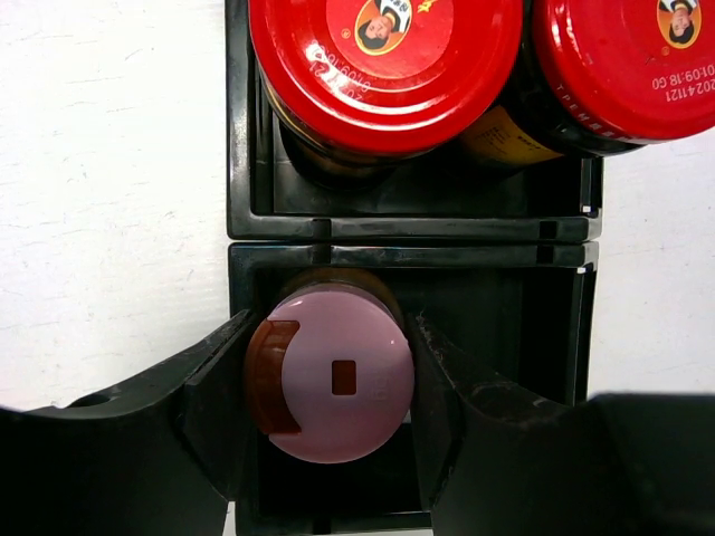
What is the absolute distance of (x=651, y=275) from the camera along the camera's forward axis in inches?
10.30

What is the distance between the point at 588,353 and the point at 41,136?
0.30 meters

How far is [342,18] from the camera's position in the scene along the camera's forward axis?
3.92 inches

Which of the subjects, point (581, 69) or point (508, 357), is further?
point (508, 357)

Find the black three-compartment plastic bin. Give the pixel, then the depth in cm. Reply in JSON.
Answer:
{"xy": [447, 227], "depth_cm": 16.7}

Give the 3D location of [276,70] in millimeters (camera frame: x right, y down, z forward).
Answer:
(-17, -47, 101)

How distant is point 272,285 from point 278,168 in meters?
0.09

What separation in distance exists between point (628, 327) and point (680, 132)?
0.613 feet

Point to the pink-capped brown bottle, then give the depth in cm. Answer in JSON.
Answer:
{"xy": [335, 336], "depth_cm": 11.5}

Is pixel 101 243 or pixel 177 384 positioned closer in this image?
pixel 177 384

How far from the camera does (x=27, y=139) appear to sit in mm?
222

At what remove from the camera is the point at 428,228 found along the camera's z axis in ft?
0.55

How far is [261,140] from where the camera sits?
0.17m

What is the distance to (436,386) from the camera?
0.282 ft

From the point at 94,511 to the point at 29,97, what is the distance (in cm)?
24.0

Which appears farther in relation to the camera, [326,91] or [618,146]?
[618,146]

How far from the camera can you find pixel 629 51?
0.11m

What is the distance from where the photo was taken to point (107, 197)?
0.23 metres

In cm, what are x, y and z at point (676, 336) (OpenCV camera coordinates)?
(20.2, 4.0, 26.8)
